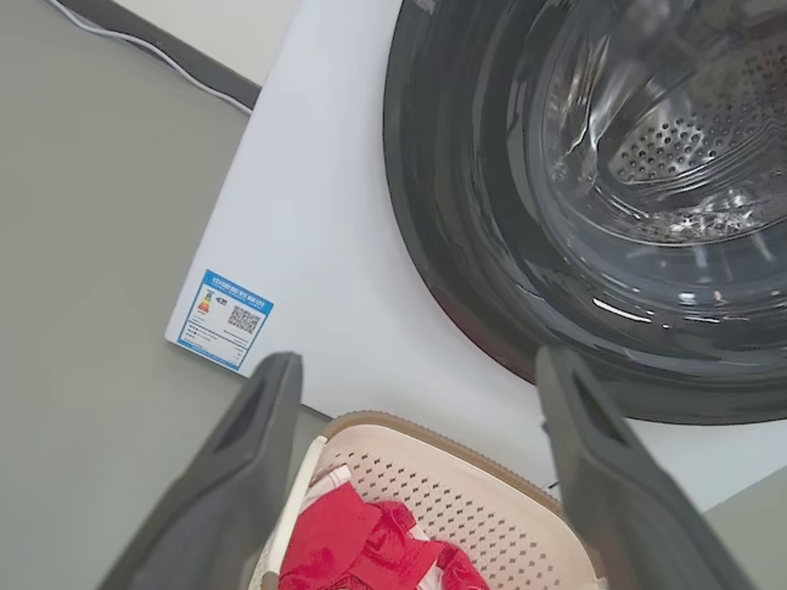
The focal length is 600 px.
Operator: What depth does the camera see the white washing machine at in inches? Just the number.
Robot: 16.3
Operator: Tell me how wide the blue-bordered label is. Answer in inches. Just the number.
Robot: 2.5
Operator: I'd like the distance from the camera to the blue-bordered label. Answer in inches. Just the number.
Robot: 21.4
